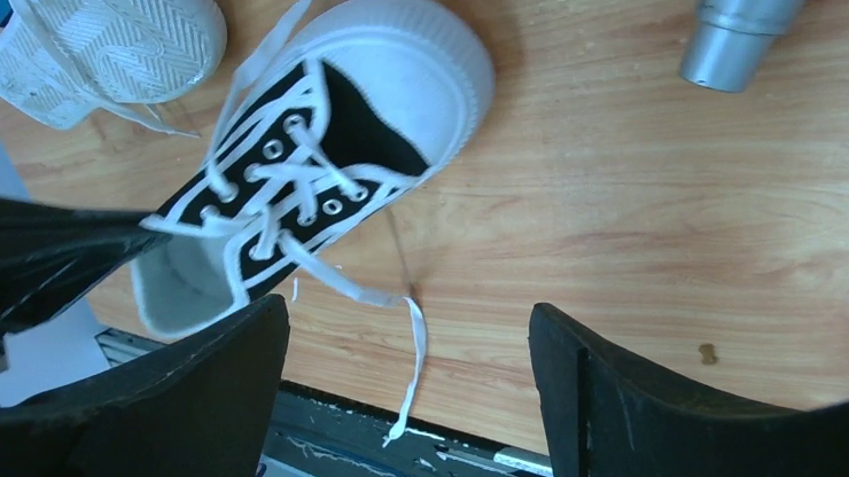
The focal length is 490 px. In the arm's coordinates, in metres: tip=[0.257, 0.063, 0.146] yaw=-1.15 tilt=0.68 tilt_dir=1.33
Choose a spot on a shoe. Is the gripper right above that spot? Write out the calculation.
Shoe: at (111, 38)
Going straight down, the gripper lands at: (559, 178)
Gap right in the image ≈ -0.291 m
Gap up in the image ≈ 0.061 m
Image right, in the arm's axes = (cos(yaw), sin(yaw)) = (cos(-1.15), sin(-1.15)) = (0.408, -0.913)
Image up, in the arm's axes = (-sin(yaw), cos(yaw)) = (0.913, 0.408)
Move = gap right × image right + gap up × image up = -0.291 × (0.408, -0.913) + 0.061 × (0.913, 0.408) = (-0.063, 0.291) m
New position = tip + move = (0.257, 0.063) + (-0.063, 0.291) = (0.194, 0.354) m
Distance to move = √((-0.063)² + 0.291²) = 0.298 m
Lined up (within 0.02 m)? 0.298 ≥ 0.02, so no
